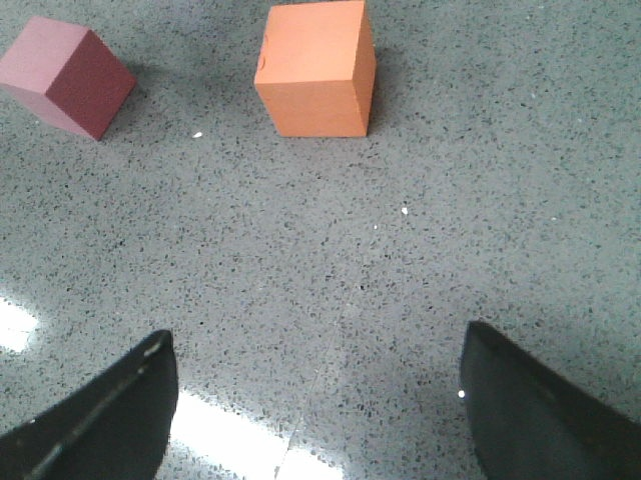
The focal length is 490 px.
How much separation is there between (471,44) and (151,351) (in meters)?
0.320

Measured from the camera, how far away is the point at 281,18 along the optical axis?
1.020 ft

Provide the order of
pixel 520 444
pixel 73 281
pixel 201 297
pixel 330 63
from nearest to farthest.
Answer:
pixel 520 444 → pixel 330 63 → pixel 201 297 → pixel 73 281

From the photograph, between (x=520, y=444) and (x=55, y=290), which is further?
(x=55, y=290)

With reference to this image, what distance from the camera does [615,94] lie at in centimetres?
30.6

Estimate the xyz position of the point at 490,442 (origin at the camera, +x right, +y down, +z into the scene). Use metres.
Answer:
(0.035, 0.044, 0.101)

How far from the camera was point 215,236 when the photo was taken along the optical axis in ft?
1.086

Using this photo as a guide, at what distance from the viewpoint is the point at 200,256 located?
328 mm

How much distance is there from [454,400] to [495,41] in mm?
238

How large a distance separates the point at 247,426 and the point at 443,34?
0.290 metres

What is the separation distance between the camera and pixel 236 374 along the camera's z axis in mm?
292

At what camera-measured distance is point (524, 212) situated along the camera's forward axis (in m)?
0.290

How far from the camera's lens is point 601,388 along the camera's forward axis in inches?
9.76

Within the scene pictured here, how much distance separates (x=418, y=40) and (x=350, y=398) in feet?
0.819

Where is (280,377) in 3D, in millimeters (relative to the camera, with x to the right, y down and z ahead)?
(-21, 86, 285)

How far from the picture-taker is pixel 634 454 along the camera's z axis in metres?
0.065

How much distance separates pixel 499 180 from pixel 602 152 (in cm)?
6.0

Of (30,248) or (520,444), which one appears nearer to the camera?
(520,444)

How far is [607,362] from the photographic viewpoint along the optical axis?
0.825 feet

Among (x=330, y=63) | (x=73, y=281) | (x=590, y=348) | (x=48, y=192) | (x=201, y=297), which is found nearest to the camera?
(x=590, y=348)

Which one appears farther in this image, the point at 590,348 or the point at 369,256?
the point at 369,256

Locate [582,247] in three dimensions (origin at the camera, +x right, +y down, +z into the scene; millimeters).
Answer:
(147, 11, 276)

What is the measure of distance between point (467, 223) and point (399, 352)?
87 millimetres
